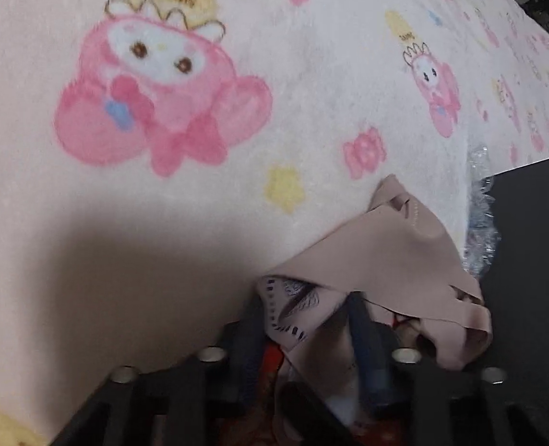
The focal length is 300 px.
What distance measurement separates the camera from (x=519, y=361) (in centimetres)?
11.9

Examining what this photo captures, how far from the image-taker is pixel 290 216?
0.377ft

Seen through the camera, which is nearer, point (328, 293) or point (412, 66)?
point (328, 293)

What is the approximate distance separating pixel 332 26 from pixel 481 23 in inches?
15.18

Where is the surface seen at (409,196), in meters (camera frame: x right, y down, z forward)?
(0.069, -0.014, 0.140)

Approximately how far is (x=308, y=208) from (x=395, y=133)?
77 millimetres

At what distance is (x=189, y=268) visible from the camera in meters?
0.095

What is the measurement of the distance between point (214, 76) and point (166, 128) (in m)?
0.030

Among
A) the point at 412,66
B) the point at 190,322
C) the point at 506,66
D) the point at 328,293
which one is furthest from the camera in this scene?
the point at 506,66

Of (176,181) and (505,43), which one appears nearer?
(176,181)

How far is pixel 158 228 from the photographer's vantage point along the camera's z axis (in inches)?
3.61

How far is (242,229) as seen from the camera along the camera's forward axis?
0.345ft

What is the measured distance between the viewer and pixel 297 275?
4.30 inches

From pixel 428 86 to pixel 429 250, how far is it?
127 mm

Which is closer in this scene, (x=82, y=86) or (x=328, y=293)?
(x=82, y=86)

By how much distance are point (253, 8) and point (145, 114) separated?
7.7cm

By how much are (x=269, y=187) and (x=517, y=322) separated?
17.6 cm

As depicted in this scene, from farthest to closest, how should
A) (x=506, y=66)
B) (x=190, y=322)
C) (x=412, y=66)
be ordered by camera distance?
(x=506, y=66) > (x=412, y=66) > (x=190, y=322)

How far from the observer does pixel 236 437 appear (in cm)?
9.2

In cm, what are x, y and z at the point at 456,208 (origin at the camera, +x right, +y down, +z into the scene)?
(12.2, -1.0, 17.3)

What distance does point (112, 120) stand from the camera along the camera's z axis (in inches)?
3.42

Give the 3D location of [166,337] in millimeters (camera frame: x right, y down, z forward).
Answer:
(-36, 37, 88)

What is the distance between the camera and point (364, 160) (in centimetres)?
13.6
